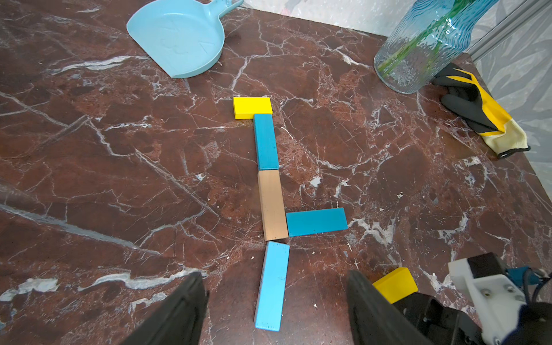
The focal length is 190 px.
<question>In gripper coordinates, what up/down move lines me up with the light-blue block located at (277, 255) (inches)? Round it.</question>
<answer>4 inches down.</answer>
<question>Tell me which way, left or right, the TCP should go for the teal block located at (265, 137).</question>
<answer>Left.</answer>
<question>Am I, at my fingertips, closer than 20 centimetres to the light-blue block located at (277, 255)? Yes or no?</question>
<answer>Yes.</answer>
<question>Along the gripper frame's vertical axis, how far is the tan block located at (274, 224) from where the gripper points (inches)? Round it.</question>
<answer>3 inches down.</answer>
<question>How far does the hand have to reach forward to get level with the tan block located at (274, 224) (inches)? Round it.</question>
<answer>5 inches.</answer>
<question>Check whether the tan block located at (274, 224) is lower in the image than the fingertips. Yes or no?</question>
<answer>No.</answer>
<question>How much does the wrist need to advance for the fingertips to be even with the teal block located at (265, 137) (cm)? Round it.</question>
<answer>23 centimetres.</answer>
